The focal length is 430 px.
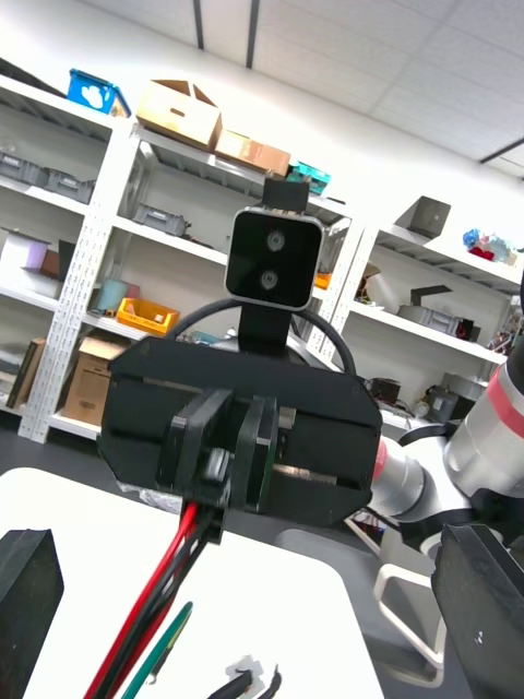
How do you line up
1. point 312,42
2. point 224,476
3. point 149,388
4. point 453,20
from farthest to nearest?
1. point 312,42
2. point 453,20
3. point 149,388
4. point 224,476

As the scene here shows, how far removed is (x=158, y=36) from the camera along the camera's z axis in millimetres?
2695

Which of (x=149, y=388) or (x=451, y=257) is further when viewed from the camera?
(x=451, y=257)

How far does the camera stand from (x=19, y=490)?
2.659ft

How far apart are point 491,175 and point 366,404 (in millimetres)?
3491

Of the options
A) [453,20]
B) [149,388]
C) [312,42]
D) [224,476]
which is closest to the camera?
[224,476]

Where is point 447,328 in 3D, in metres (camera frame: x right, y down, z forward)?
(1.154, -0.120, 2.613)

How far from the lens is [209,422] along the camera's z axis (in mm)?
126

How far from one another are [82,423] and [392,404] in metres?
2.00

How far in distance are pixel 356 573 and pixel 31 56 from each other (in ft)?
10.88

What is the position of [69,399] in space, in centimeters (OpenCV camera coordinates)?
(-108.6, 29.6, 245.3)

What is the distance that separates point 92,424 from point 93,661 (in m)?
2.09

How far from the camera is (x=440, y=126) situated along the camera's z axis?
9.100 ft

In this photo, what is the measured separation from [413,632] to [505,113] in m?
2.72

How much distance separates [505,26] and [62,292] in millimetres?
2525

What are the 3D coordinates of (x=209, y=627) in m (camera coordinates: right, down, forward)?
(-0.075, 0.426, 0.645)

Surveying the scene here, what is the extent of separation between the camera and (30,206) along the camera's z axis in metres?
2.61

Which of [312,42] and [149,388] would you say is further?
[312,42]

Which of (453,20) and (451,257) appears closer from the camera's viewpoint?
(453,20)

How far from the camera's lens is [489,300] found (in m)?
3.02

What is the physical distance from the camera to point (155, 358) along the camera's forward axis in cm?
18.3

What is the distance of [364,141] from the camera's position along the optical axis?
289.6 centimetres

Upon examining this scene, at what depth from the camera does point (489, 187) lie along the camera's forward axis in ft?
9.87
